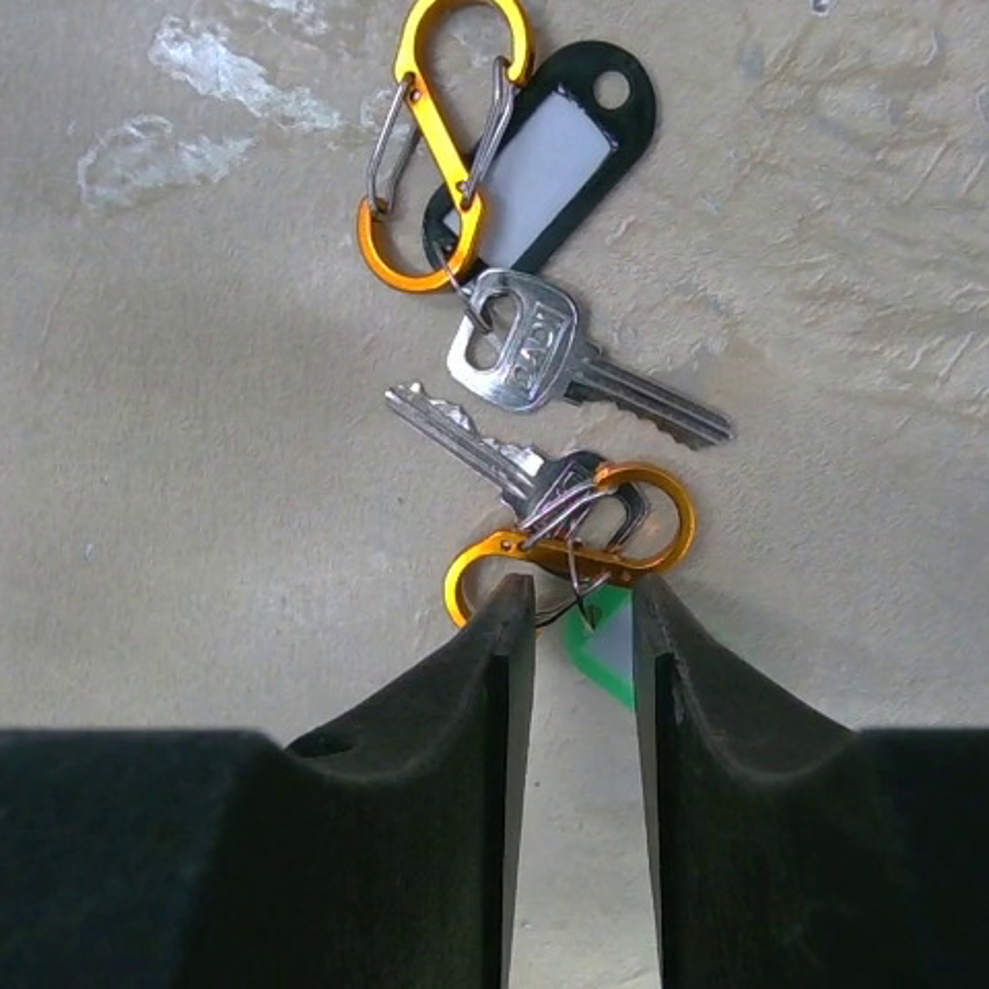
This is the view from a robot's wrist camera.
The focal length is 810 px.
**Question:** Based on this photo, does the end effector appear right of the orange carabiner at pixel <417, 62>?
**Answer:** Yep

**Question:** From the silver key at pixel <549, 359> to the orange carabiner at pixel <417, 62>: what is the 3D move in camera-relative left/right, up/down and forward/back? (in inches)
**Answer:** left 0.8, up 1.9, back 0.6

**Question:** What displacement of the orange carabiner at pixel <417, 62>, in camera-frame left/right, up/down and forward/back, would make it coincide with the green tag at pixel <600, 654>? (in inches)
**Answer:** right 1.2, down 4.1, forward 1.1

